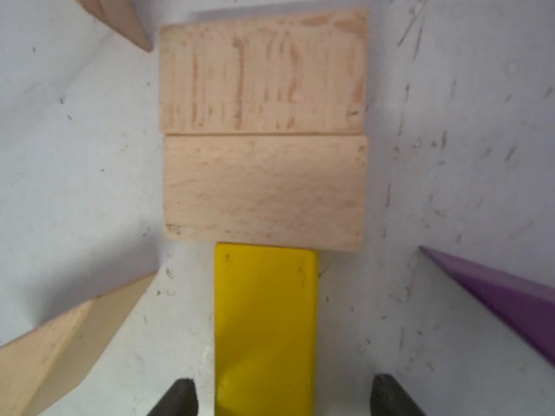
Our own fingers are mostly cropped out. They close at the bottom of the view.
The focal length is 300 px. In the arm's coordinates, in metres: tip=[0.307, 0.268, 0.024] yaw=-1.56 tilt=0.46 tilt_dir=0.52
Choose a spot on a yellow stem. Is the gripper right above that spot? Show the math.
Yellow stem: pixel (264, 313)
Spot straight below the gripper: (282, 395)
Gap right in the picture ~ -0.006 m
Gap up in the picture ~ 0.025 m
Picture right, in the arm's axes = (cos(yaw), sin(yaw)) = (cos(-1.56), sin(-1.56)) = (0.011, -1.000)
Picture up, in the arm's axes = (-sin(yaw), cos(yaw)) = (1.000, 0.011)
Move = gap right * picture right + gap up * picture up = -0.006 * (0.011, -1.000) + 0.025 * (1.000, 0.011) = (0.025, 0.006) m
New position = tip + move = (0.307, 0.268) + (0.025, 0.006) = (0.332, 0.274) m
Length of the move = sqrt(0.025**2 + 0.006**2) = 0.026 m
Lined up (within 0.02 m)? 0.026 >= 0.02, so no
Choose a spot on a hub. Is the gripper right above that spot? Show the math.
Hub: pixel (264, 143)
Spot straight below the gripper: (282, 395)
Gap right in the picture ~ -0.004 m
Gap up in the picture ~ 0.073 m
Picture right, in the arm's axes = (cos(yaw), sin(yaw)) = (cos(-1.56), sin(-1.56)) = (0.011, -1.000)
Picture up, in the arm's axes = (-sin(yaw), cos(yaw)) = (1.000, 0.011)
Move = gap right * picture right + gap up * picture up = -0.004 * (0.011, -1.000) + 0.073 * (1.000, 0.011) = (0.073, 0.005) m
New position = tip + move = (0.307, 0.268) + (0.073, 0.005) = (0.380, 0.273) m
Length of the move = sqrt(0.073**2 + 0.005**2) = 0.073 m
Lined up (within 0.02 m)? 0.073 >= 0.02, so no
